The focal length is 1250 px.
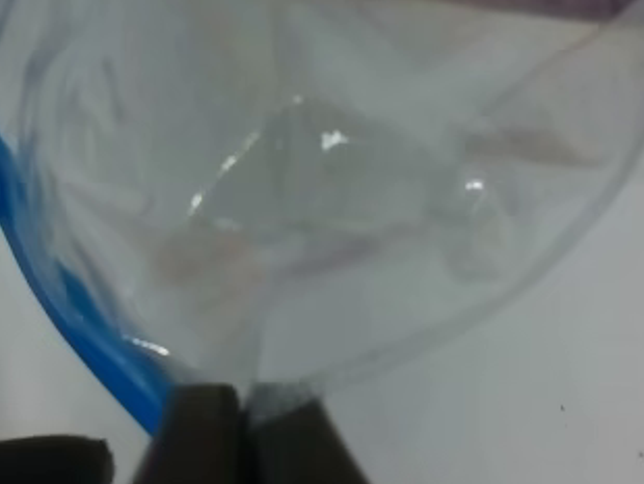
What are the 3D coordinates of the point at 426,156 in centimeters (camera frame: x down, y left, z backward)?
(-2.0, -2.5, -30.3)

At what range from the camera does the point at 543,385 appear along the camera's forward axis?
0.289 meters

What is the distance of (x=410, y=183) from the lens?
308 millimetres

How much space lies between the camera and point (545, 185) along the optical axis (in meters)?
0.282

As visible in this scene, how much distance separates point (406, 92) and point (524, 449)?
8.7 cm

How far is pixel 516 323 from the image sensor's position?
0.961 feet

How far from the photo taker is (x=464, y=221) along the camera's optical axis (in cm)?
30.0

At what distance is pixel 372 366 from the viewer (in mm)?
329

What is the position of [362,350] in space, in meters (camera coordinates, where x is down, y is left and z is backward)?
(0.027, -0.010, -0.325)

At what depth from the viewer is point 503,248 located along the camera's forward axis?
0.292 metres

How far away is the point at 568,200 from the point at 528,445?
0.189ft

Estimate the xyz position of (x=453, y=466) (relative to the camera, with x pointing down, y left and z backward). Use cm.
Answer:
(5.4, -3.1, -31.2)

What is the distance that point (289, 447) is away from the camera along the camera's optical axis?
103mm

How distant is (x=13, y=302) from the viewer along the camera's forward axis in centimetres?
48.8

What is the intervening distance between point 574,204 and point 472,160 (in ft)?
0.094
